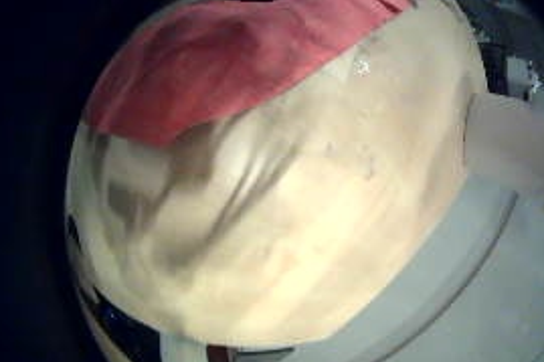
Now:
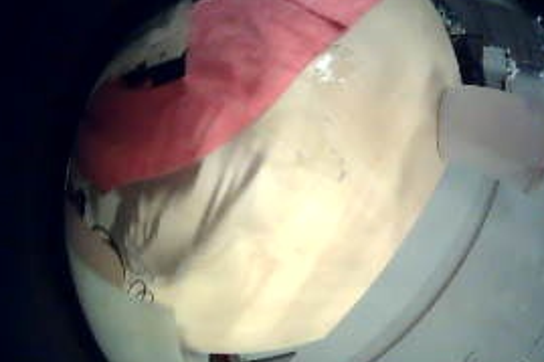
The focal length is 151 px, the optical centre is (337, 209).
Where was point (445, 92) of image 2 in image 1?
[474, 98]
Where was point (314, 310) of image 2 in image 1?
[322, 310]
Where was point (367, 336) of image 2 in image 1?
[368, 341]
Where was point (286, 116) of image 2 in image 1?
[319, 105]
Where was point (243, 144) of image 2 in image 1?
[272, 130]
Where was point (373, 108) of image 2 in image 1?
[406, 107]
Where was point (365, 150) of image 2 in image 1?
[394, 150]
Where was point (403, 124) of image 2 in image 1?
[433, 127]
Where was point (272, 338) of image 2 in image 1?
[275, 334]
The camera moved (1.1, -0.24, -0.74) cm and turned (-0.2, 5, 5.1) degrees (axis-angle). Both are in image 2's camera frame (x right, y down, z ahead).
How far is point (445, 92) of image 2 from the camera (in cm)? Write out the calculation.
In image 1: (474, 98)
Lens distortion: too large to triangulate
Depth ≈ 19.3 cm
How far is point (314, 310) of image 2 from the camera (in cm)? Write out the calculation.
In image 1: (322, 310)
Lens distortion: too large to triangulate
Depth ≈ 24.1 cm
